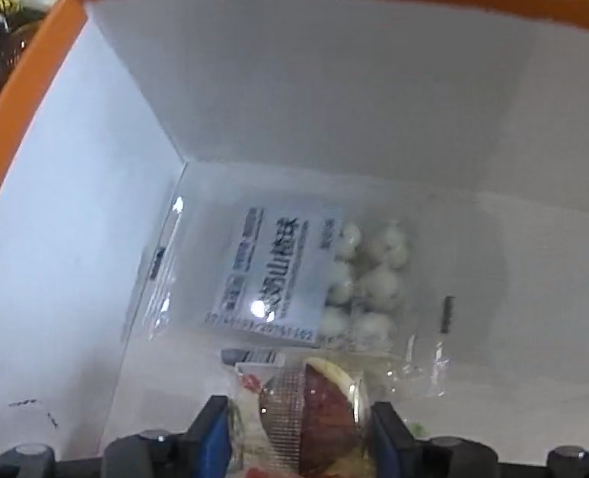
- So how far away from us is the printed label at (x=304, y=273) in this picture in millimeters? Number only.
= 203
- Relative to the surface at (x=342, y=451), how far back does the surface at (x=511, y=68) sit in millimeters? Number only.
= 28
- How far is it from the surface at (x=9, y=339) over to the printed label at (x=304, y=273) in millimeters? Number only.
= 103
